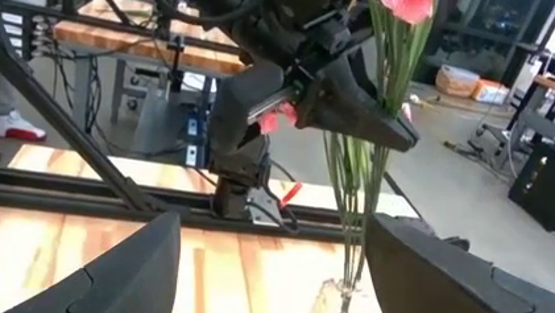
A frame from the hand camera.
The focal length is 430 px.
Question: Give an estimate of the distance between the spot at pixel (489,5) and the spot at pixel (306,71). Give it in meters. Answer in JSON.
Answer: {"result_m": 5.401}

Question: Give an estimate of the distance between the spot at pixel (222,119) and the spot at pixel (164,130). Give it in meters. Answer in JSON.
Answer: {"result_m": 2.263}

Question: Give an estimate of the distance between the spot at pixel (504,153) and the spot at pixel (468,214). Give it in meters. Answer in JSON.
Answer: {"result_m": 1.254}

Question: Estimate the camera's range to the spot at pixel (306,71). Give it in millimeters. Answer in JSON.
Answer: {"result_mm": 288}

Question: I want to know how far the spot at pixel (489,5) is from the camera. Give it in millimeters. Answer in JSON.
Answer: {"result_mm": 4906}

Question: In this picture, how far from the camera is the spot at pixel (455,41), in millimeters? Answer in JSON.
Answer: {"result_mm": 5065}

